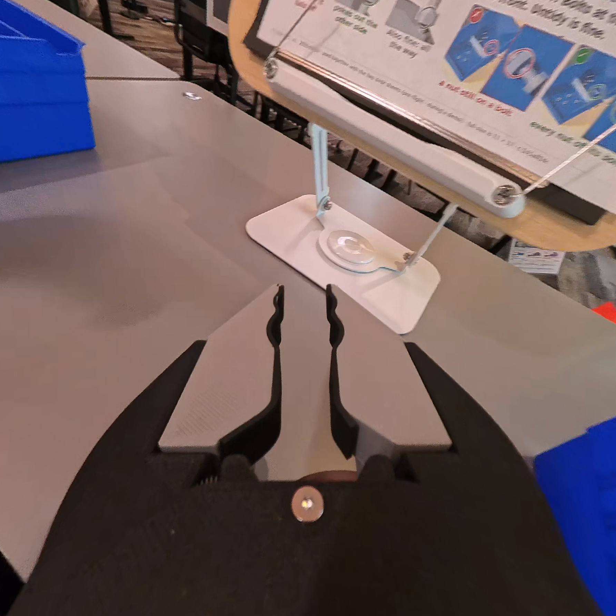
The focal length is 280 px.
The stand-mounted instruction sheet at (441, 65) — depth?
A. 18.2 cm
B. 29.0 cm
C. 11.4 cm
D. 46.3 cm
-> A.
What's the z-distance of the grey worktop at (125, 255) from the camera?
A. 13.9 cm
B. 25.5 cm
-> B.
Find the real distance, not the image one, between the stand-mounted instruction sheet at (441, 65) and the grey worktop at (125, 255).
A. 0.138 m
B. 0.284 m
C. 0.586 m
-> B.
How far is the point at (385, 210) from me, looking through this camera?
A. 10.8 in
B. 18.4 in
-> B.
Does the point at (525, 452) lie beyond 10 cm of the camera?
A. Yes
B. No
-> A.
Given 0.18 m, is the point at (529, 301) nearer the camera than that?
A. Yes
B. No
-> B.
